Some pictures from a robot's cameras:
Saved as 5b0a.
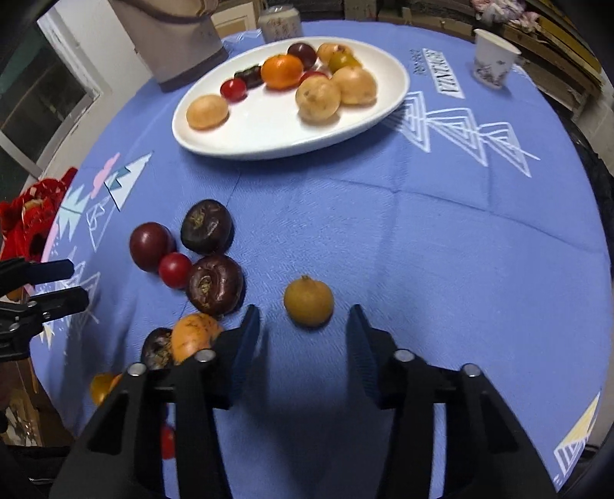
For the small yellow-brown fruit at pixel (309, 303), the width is thirty millimetres.
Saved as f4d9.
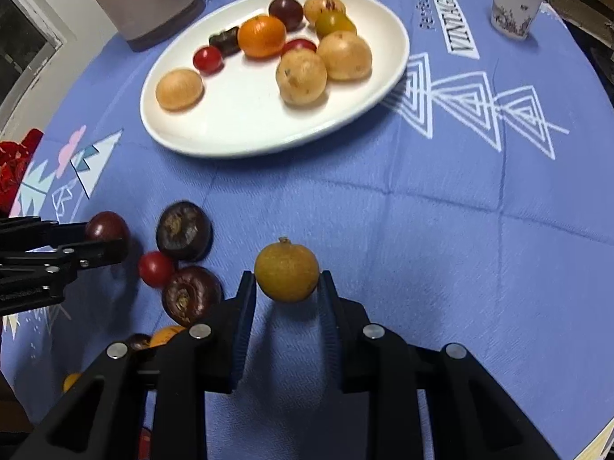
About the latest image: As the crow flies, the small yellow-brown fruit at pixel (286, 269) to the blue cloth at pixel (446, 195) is one hundred twenty-two millimetres.
